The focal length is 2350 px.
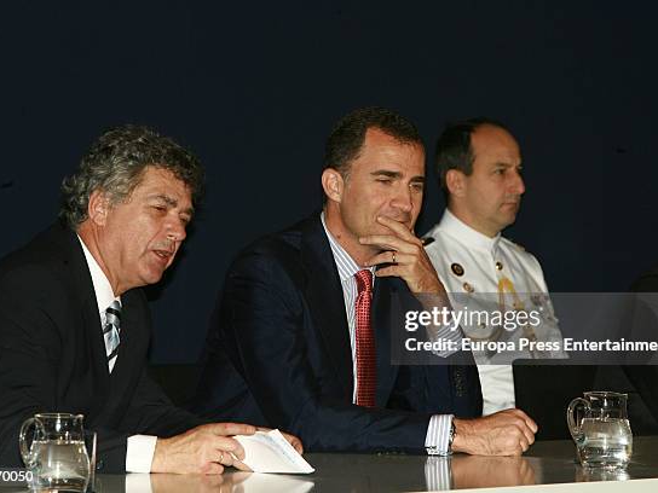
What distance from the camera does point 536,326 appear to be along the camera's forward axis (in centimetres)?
850

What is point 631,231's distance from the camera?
10.1 metres

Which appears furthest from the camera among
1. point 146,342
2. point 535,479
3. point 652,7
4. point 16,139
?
point 652,7

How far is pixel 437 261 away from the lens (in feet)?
27.1

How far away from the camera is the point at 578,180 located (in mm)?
9869

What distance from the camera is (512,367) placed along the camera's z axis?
802cm

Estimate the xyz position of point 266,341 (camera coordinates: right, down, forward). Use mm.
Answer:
(-154, 234, 5804)

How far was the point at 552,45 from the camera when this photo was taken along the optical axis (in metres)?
9.76

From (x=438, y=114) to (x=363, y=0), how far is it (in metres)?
0.59

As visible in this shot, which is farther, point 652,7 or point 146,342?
point 652,7

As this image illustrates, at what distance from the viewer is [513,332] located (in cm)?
829

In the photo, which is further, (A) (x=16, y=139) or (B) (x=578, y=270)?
(B) (x=578, y=270)

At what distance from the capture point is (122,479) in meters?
4.28

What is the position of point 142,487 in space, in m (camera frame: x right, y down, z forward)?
(-0.32, 0.42, 4.05)

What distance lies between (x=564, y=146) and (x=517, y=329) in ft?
5.43

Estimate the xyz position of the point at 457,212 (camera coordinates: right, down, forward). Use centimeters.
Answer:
(48, -13, 870)

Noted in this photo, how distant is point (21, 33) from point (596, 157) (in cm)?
332

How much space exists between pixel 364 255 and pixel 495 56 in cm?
311

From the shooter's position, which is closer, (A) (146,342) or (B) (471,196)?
(A) (146,342)

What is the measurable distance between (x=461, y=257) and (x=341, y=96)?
769mm

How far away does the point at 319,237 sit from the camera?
6363 mm

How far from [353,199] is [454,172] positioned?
2.38 metres

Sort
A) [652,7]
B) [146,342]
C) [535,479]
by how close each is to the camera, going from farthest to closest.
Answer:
[652,7] > [146,342] > [535,479]
